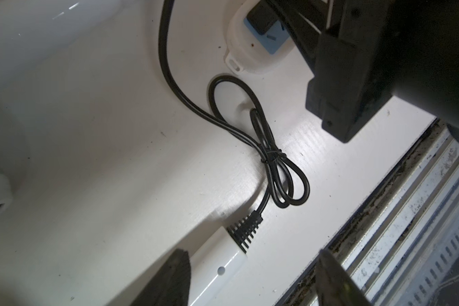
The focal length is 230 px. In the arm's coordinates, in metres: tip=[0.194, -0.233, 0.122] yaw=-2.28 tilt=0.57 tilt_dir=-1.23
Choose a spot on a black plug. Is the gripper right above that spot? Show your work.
Black plug: at (263, 16)
Where the gripper would land: (214, 196)
Offset right in the image ~ 0.031 m
Offset up in the image ~ 0.135 m
Image right, in the arm's axes = (cos(yaw), sin(yaw)) = (cos(-2.28), sin(-2.28)) = (-0.651, -0.759)
Image up, in the arm's axes = (-sin(yaw), cos(yaw)) = (0.759, -0.651)
Move = offset right * image right + offset up * image up = 0.031 * (-0.651, -0.759) + 0.135 * (0.759, -0.651) = (0.082, -0.111) m
Goal = tip + move = (0.194, -0.233) + (0.082, -0.111) = (0.276, -0.344) m
Length of the move = sqrt(0.082**2 + (-0.111)**2) = 0.138 m
Lined up (within 0.02 m)? 0.138 >= 0.02, so no
